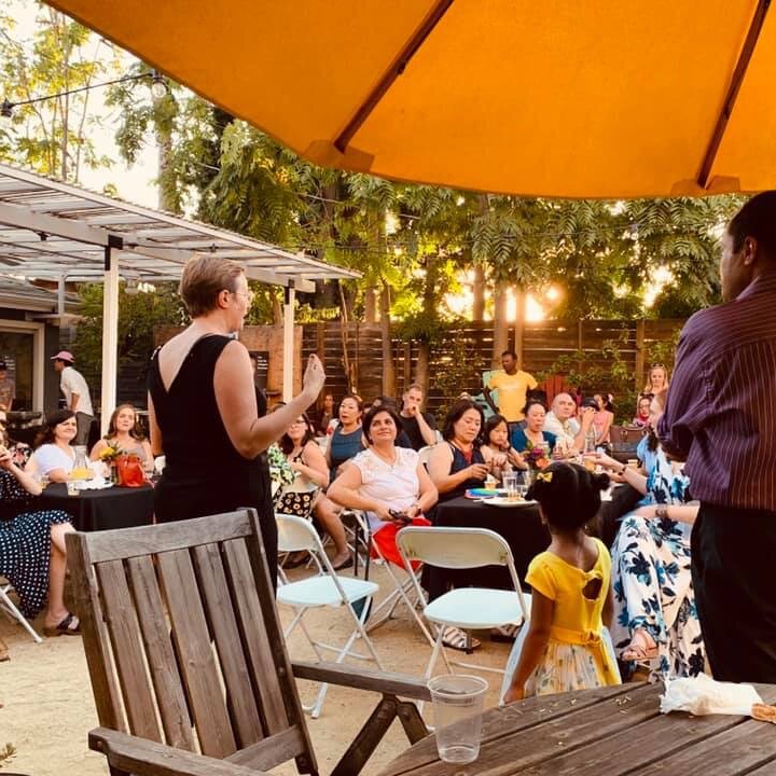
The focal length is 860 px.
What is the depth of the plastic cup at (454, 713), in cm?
145.8
